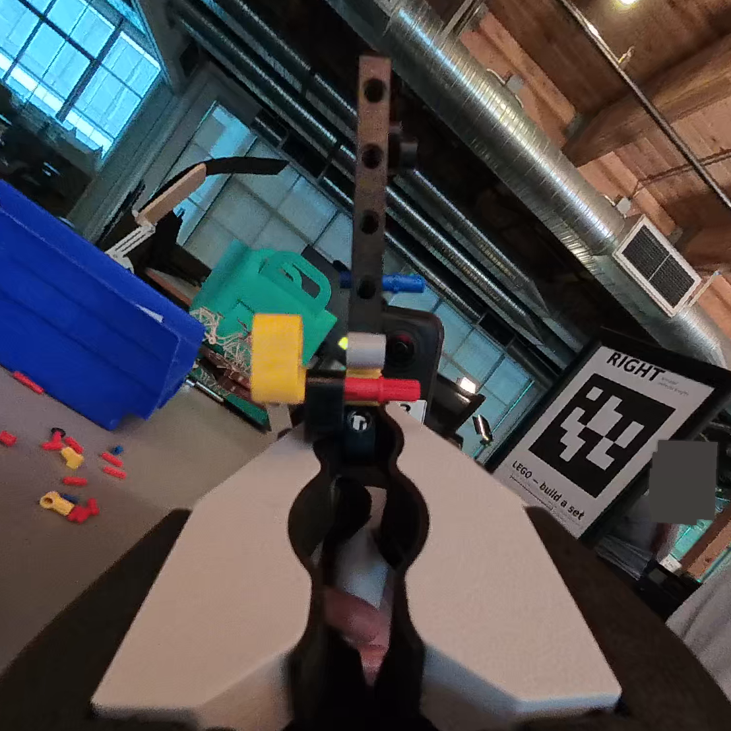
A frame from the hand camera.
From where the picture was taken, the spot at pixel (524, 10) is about 396.9cm away.
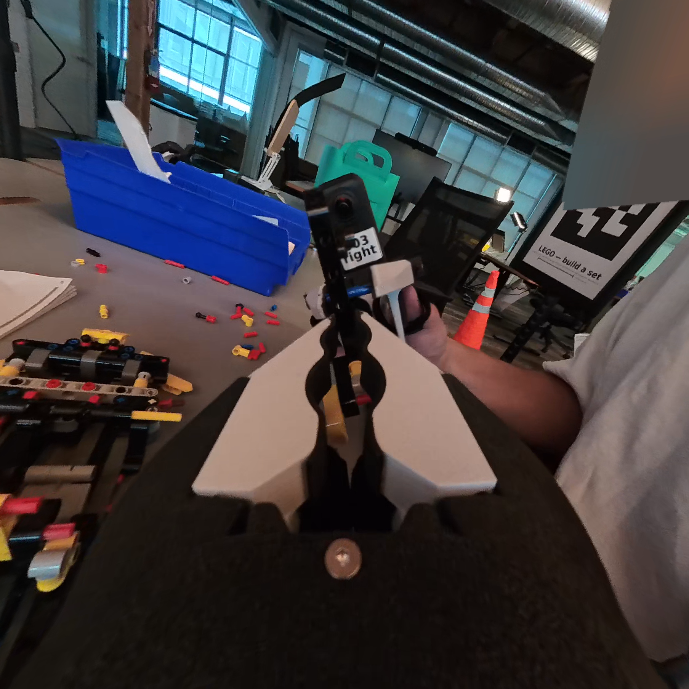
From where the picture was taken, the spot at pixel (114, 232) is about 41.2cm away.
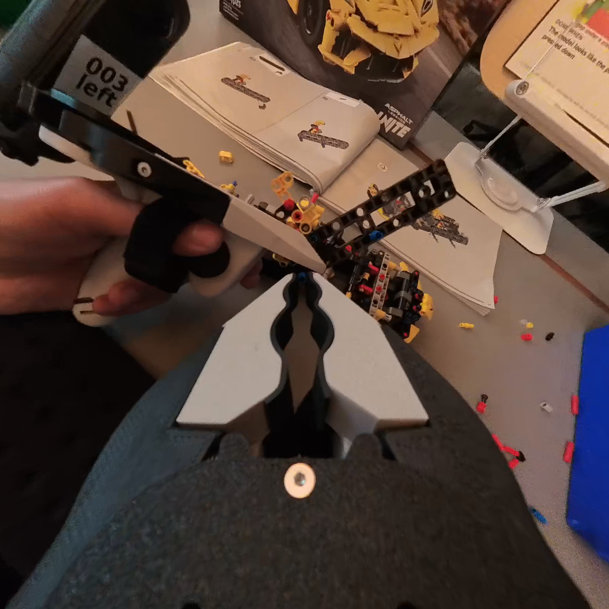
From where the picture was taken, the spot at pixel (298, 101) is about 37.9cm away.
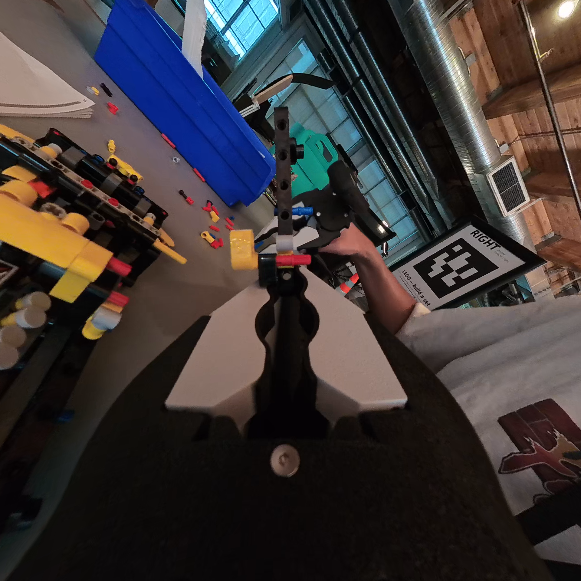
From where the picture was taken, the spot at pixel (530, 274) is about 380.0cm away.
